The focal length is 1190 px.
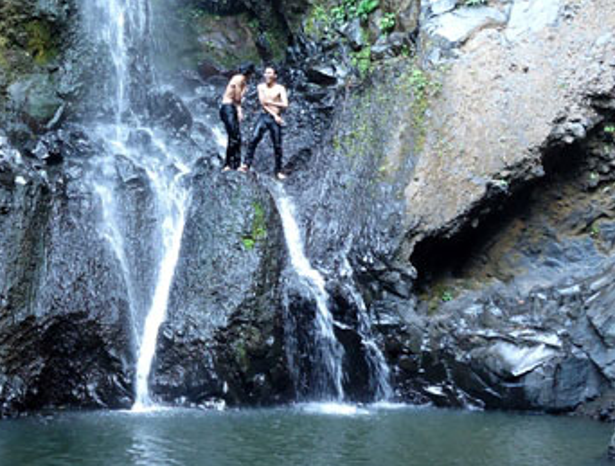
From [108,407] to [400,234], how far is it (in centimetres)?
485

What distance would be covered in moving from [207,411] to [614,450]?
17.0 ft

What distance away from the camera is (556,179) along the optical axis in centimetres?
1757

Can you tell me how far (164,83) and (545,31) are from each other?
6.58 m

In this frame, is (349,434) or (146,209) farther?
(146,209)

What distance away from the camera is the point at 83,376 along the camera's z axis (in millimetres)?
15162

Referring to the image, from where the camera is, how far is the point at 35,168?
16.7 m

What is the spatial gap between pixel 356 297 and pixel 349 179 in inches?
83.1

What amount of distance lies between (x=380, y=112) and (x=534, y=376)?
484cm

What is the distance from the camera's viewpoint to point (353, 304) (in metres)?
16.6

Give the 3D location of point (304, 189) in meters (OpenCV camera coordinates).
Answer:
(-0.04, -0.66, 18.26)

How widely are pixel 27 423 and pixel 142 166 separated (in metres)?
5.51

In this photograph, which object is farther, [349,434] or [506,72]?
[506,72]

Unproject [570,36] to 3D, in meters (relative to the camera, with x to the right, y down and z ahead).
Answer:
(3.80, -2.83, 17.46)

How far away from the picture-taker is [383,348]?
16525 mm

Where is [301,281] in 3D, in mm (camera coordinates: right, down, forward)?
(-90, 682, 16728)

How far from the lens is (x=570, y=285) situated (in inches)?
655

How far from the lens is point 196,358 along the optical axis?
51.4ft

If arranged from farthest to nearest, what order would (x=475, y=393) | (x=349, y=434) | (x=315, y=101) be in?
(x=315, y=101) > (x=475, y=393) > (x=349, y=434)

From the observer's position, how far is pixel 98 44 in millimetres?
19696

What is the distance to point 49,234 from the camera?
1584cm

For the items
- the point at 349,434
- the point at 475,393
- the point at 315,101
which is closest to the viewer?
the point at 349,434

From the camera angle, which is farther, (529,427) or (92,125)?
(92,125)
